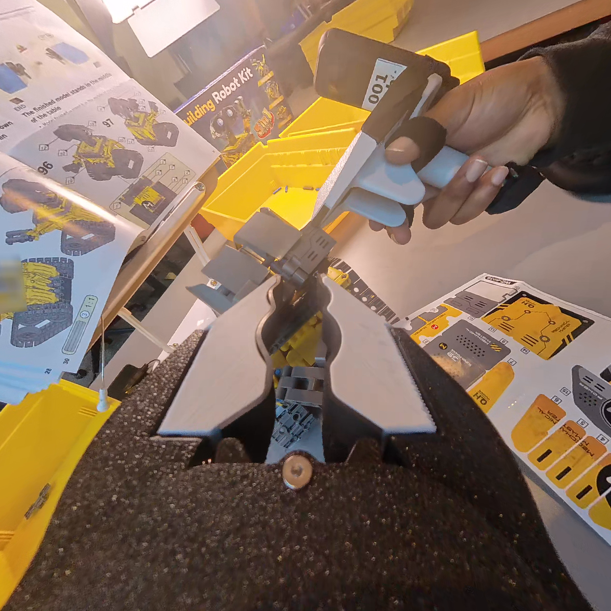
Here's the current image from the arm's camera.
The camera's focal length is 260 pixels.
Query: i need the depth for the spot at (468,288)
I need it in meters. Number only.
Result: 0.261
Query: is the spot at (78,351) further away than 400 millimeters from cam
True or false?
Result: false
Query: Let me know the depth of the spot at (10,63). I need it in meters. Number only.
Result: 0.260
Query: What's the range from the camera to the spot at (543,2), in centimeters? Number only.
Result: 44.2
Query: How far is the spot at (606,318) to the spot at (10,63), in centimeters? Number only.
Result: 58.0
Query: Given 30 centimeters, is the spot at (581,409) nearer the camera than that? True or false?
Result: true
